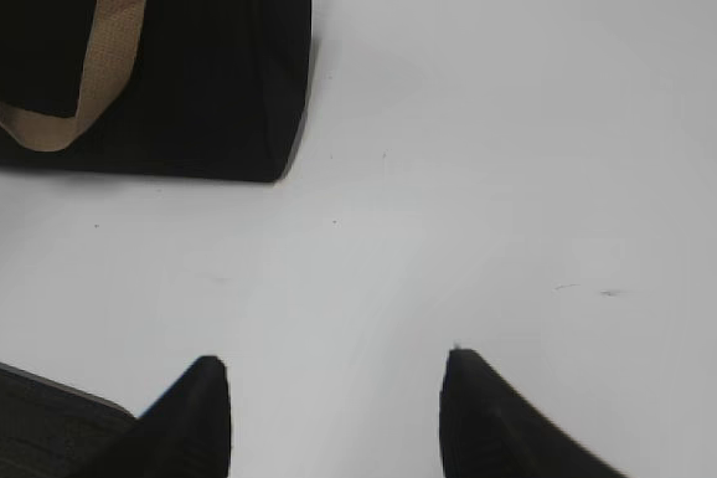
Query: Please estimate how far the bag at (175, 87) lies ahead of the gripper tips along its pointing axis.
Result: 24.5 centimetres from the fingertips.
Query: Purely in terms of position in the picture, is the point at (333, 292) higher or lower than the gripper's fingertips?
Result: The point at (333, 292) is higher in the picture.
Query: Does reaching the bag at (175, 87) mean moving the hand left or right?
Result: Left, that's it.
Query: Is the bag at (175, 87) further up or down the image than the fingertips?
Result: In the image, the bag at (175, 87) appears further up.
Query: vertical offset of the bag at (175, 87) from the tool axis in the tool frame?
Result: It's 2.9 centimetres up in the gripper's frame.
